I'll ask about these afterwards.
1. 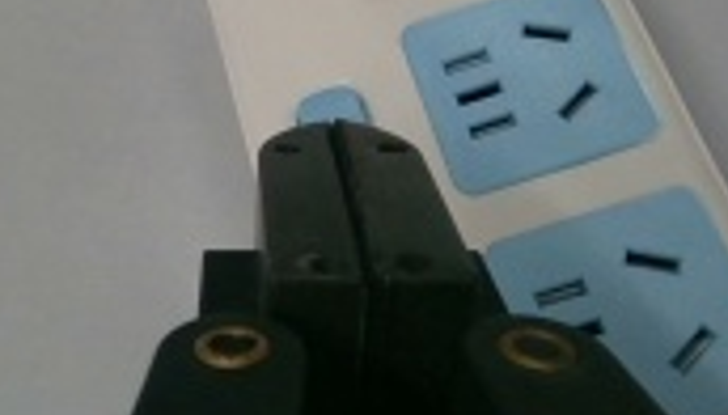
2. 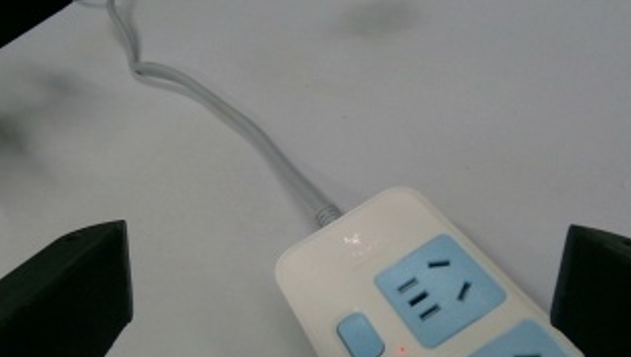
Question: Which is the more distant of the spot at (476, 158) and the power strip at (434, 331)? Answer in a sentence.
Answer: From the camera's viewpoint, the farther of the spot at (476, 158) and the power strip at (434, 331) is the spot at (476, 158).

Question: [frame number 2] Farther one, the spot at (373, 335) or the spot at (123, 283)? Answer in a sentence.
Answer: Between the spot at (373, 335) and the spot at (123, 283), the object deeper in the scene is the spot at (373, 335).

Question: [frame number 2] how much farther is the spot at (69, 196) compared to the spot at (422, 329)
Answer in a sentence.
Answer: The depth of the spot at (69, 196) minus the depth of the spot at (422, 329) comes out to 14.5 centimetres.

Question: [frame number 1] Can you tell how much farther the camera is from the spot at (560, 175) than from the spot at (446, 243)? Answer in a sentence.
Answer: Taking the spot at (446, 243) as the reference, the spot at (560, 175) is farther away by 7.2 centimetres.

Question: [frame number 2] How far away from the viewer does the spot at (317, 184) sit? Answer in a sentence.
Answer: Measured from the camera, the spot at (317, 184) is 24.0 centimetres away.

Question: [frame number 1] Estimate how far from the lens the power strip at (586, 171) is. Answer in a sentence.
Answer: The camera sees the power strip at (586, 171) at a depth of 15.0 centimetres.

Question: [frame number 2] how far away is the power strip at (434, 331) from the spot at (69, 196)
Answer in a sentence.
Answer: The vector from the spot at (69, 196) to the power strip at (434, 331) has a length of 25.8 centimetres.

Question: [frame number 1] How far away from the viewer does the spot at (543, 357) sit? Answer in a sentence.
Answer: The spot at (543, 357) has a depth from the camera of 7.1 centimetres.

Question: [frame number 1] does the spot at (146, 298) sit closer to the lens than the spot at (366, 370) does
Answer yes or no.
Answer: no

